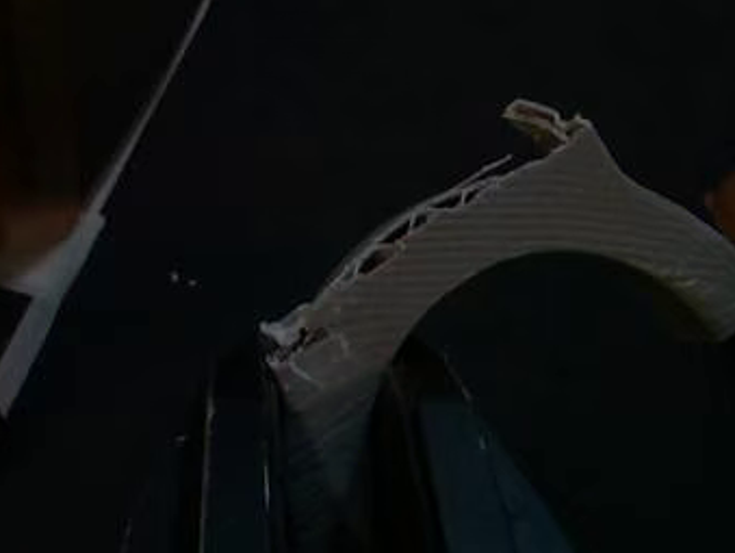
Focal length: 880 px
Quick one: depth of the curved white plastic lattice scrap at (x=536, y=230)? 3.5 inches.
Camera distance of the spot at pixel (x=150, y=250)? 36.5 inches.
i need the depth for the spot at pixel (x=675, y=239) 3.9 inches.
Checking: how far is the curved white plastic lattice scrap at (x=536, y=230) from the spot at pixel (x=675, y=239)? 0.7 inches.
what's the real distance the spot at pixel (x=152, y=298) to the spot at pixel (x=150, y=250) 2.3 inches.
